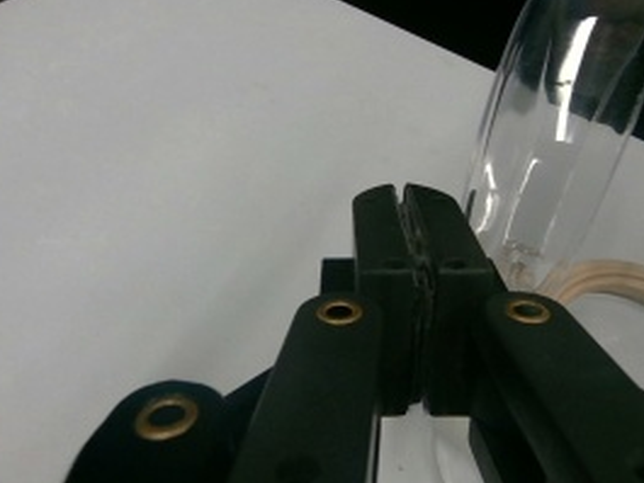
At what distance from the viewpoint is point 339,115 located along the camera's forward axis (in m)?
0.33

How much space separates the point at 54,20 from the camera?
345 millimetres

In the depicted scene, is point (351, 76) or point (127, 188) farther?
point (351, 76)

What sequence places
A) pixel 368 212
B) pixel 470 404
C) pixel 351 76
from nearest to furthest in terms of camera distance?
pixel 470 404 < pixel 368 212 < pixel 351 76

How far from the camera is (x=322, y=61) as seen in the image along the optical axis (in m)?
0.36

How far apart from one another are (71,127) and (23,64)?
6.2 cm

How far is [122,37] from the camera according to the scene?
34.4cm

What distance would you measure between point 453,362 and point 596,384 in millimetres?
27

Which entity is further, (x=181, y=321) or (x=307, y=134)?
(x=307, y=134)

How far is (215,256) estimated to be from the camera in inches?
10.15

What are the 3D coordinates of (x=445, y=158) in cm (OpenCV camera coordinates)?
(7.6, -5.0, 31.5)

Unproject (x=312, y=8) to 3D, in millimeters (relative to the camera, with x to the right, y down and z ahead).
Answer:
(-7, -173, 391)

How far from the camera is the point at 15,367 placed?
0.22m

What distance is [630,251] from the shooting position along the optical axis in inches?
11.36

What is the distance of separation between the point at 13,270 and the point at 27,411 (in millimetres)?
66

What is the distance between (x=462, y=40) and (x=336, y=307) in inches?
21.32

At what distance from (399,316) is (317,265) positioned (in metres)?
0.18

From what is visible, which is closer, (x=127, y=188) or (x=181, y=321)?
(x=181, y=321)

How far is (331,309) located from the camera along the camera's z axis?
78 millimetres

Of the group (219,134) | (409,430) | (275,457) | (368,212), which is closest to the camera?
(275,457)

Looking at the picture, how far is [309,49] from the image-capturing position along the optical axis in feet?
1.19

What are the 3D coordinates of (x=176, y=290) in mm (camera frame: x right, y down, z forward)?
(-65, 22, 245)
